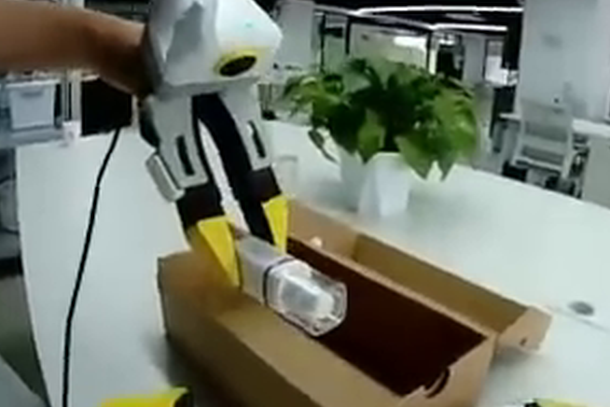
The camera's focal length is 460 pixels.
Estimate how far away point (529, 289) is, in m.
0.612
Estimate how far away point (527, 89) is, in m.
5.349
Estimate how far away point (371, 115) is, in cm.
77.1
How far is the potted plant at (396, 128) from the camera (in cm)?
82.0
